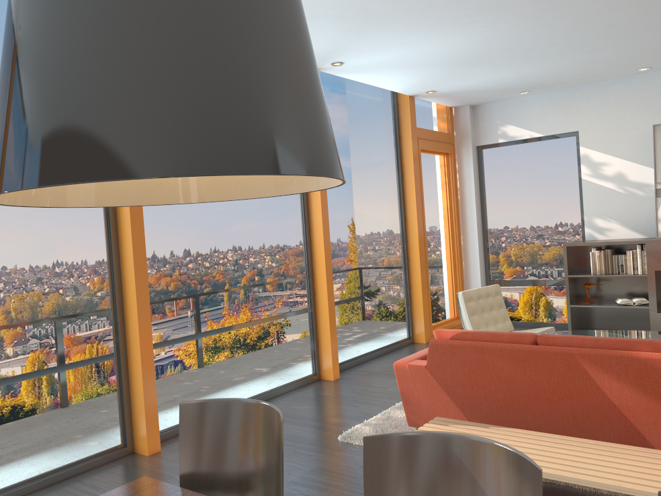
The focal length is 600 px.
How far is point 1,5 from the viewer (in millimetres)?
3753

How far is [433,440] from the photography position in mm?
1593

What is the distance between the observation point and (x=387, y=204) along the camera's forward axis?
7.37 metres

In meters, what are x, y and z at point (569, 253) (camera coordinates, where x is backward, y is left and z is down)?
(-7.30, -2.92, 0.06)

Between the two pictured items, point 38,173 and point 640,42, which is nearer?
point 38,173

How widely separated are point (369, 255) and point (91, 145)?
6.33 metres

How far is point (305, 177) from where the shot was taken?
118 cm

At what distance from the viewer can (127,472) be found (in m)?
4.00

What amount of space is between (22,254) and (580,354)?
11.1 feet

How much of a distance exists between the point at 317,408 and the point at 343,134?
308 centimetres

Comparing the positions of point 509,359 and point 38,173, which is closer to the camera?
point 38,173

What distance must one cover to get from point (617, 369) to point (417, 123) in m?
5.33

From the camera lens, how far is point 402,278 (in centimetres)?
759

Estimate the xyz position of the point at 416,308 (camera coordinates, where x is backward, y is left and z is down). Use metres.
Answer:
(-7.64, -1.10, 0.78)

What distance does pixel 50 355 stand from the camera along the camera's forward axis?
393cm

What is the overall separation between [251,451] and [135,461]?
2588 millimetres

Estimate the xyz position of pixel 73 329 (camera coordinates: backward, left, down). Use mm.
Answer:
(-4064, 1752, 556)

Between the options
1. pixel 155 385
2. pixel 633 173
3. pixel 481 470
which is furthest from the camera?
pixel 633 173

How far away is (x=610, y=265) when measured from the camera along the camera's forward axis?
277 inches

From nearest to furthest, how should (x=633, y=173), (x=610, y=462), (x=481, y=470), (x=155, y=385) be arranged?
(x=481, y=470)
(x=610, y=462)
(x=155, y=385)
(x=633, y=173)

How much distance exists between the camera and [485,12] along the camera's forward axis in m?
4.67

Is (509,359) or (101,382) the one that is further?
(101,382)

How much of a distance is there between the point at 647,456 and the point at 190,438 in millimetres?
2145
